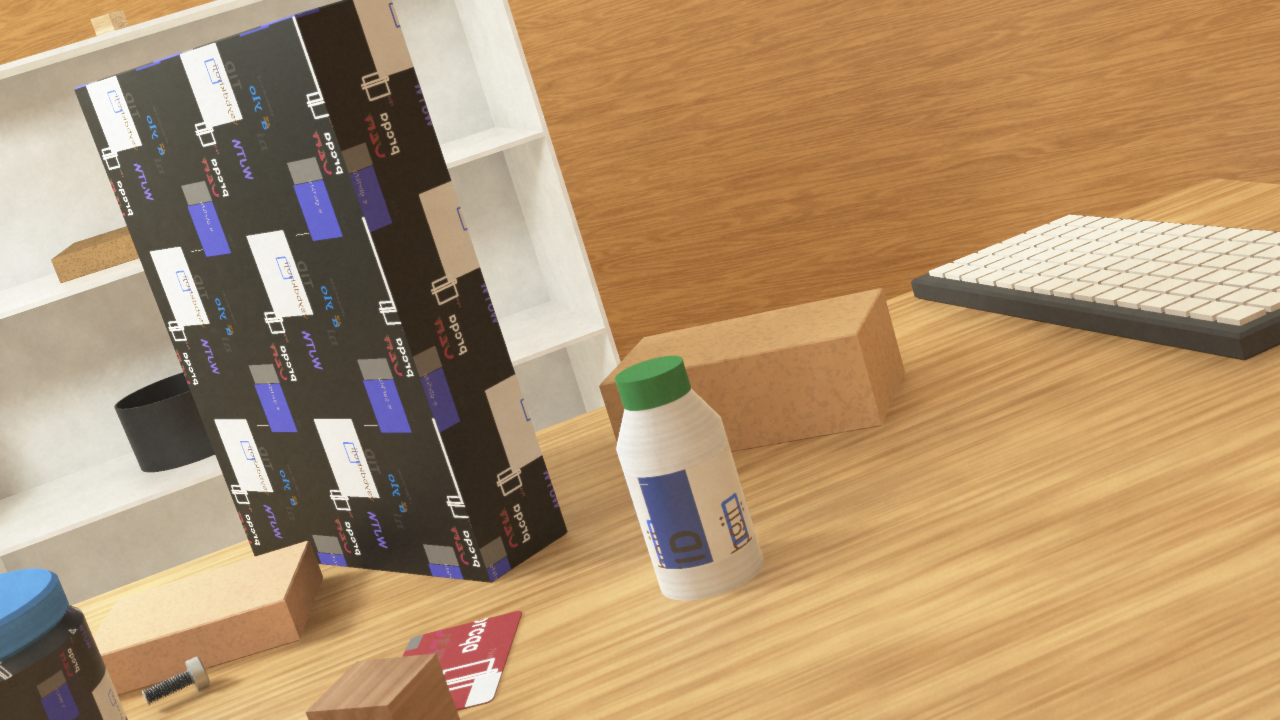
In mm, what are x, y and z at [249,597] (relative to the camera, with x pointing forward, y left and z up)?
(782, 192, -117)

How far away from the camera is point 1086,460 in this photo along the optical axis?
69.7 cm

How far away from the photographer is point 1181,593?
559mm

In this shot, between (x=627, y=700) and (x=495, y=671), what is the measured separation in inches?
3.21

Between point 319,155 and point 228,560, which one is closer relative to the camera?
point 319,155

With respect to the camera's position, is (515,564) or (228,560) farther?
(228,560)

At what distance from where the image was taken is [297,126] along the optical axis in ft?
2.394

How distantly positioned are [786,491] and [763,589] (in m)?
0.108

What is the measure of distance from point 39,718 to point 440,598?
0.705ft

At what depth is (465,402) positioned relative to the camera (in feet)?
2.493

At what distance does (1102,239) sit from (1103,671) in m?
0.495

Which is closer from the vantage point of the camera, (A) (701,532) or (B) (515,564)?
(A) (701,532)

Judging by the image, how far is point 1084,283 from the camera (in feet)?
2.929

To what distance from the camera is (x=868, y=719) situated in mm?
540

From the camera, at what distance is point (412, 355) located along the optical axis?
73.9cm

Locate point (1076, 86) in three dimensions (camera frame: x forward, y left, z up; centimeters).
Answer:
(331.1, -90.7, 56.8)

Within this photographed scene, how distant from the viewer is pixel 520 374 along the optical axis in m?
2.503
